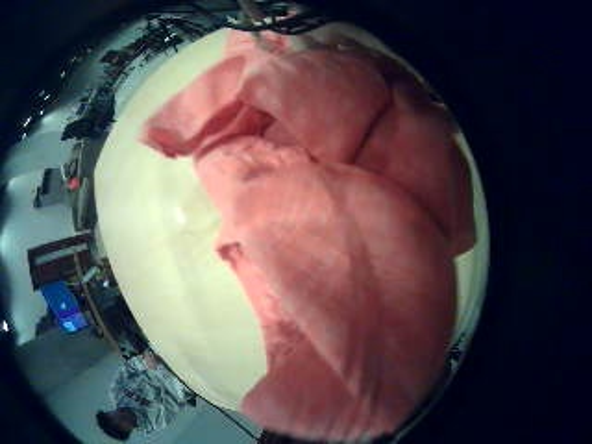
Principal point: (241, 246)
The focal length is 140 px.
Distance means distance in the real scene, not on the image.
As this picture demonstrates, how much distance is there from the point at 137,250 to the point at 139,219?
0.048 meters

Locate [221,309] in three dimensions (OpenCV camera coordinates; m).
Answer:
(-0.021, 0.064, 0.130)

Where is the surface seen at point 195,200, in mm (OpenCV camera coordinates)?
(-41, -40, 114)

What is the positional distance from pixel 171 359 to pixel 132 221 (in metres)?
0.302

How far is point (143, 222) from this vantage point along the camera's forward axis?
0.501 feet

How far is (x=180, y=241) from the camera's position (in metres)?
0.131

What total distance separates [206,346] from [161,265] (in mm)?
123

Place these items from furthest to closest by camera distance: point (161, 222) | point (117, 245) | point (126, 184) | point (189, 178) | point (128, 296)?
1. point (128, 296)
2. point (117, 245)
3. point (126, 184)
4. point (161, 222)
5. point (189, 178)

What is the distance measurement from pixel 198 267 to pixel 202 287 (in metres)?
0.022

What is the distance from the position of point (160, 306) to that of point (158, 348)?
18.2 centimetres

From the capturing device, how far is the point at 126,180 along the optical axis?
0.157 m

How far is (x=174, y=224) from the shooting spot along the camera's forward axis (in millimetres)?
130

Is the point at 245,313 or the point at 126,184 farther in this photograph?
the point at 126,184

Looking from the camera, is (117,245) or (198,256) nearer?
(198,256)

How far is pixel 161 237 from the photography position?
0.465 feet

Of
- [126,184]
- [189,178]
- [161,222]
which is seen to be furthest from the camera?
[126,184]

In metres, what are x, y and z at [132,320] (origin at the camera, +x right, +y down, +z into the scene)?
(-1.286, 0.880, 1.217)

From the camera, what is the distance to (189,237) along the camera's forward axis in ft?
0.411

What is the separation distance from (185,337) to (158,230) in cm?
15.7

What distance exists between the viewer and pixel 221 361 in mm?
156

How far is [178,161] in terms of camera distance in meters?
0.113

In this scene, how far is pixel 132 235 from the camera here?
0.562 ft
